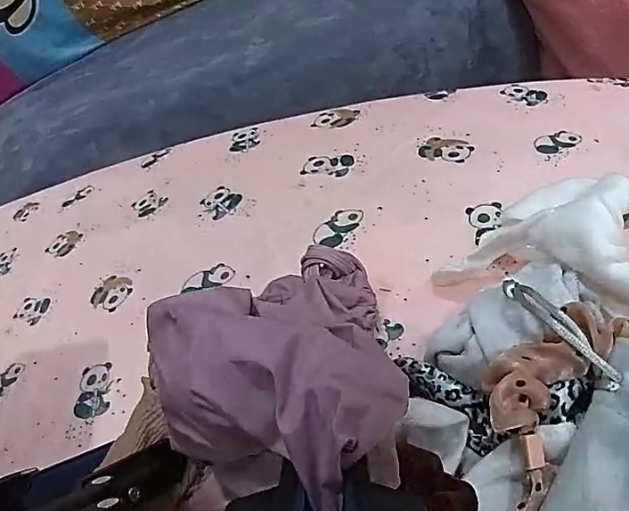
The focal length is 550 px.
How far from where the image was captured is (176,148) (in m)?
0.446

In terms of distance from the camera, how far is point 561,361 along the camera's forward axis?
15.3 centimetres

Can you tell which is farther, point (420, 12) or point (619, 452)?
point (420, 12)

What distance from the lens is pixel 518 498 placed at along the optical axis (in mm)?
150

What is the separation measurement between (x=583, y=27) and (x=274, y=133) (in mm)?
349

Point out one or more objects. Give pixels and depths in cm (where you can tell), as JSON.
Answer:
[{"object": "crumpled purple cloth", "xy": [269, 372], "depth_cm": 12.8}, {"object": "dark red fabric", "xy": [429, 488]}, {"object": "blue cushion", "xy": [251, 51], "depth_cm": 60.4}]

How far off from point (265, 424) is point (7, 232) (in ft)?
1.411

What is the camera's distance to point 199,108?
549mm

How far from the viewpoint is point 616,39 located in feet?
1.465

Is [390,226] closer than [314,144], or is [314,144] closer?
[390,226]

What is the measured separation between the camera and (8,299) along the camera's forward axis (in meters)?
0.371

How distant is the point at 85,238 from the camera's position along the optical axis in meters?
0.390

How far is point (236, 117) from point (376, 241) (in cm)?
31.6

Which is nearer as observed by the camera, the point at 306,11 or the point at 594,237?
the point at 594,237

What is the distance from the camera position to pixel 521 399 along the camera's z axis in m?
0.152

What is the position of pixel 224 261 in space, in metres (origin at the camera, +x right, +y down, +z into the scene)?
(-0.052, 0.003, 0.316)

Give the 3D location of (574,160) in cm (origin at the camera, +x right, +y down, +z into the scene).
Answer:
(15.1, -5.8, 29.6)

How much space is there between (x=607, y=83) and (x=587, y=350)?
0.291 meters
